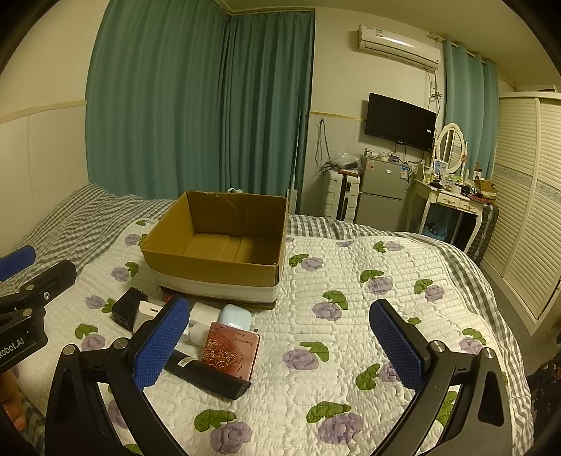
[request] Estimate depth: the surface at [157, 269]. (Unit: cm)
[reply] 29.9 centimeters
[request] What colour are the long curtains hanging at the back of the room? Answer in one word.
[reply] Green
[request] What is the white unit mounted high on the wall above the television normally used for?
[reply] It is an air conditioner, used for cooling the room.
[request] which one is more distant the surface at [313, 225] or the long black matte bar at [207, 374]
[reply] the surface at [313, 225]
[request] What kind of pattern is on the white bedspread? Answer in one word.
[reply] Floral
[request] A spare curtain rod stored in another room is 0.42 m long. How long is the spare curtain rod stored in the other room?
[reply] The spare curtain rod is 0.42 m long.
